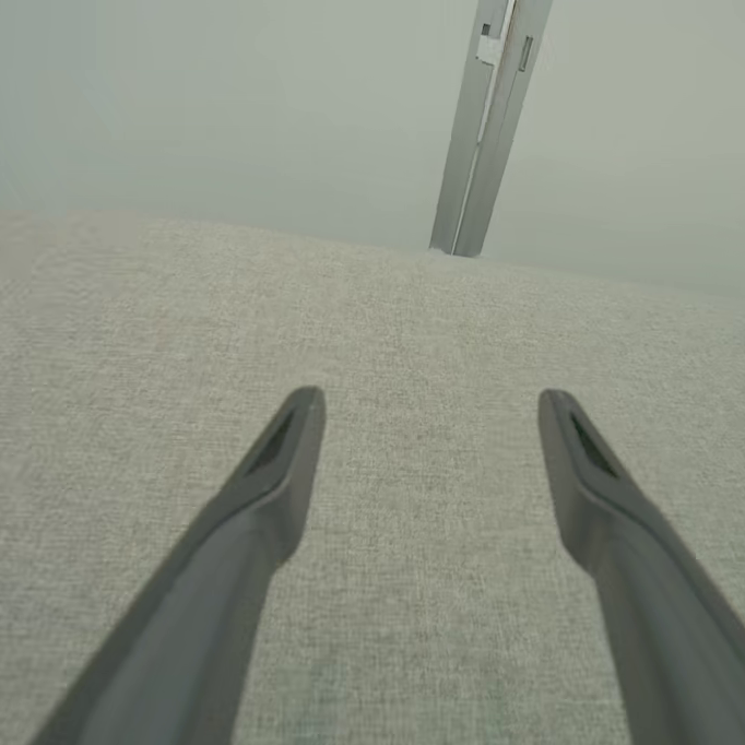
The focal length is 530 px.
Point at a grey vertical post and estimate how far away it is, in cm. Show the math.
Position in the image: (496, 126)
Edge pixels: (455, 114), (515, 131)
Apparent size = √((515 − 455)² + (131 − 114)²) = 62 px
Physical size ≈ 7.5 cm
Distance from the camera = focal length × physical size ÷ apparent size = 530 × 7.5 ÷ 62 = 64.1 cm
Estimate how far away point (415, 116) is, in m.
0.620
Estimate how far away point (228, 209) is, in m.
0.675
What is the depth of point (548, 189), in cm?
68.0
